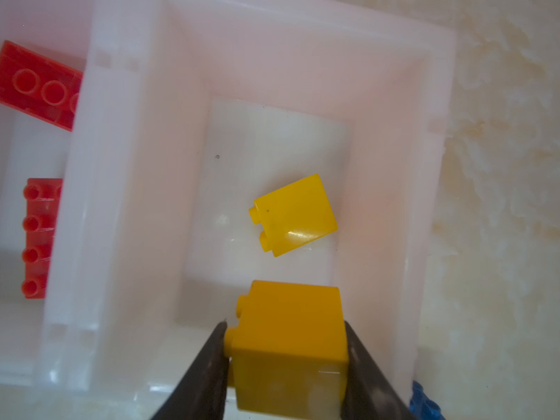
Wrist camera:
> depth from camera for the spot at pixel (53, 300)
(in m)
0.080 m
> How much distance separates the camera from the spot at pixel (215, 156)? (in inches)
6.1 in
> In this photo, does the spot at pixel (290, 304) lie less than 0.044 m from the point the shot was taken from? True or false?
false
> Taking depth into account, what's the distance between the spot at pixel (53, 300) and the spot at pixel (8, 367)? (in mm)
73 mm
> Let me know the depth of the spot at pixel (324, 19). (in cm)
8.4 cm
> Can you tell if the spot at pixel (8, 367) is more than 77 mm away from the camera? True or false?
true
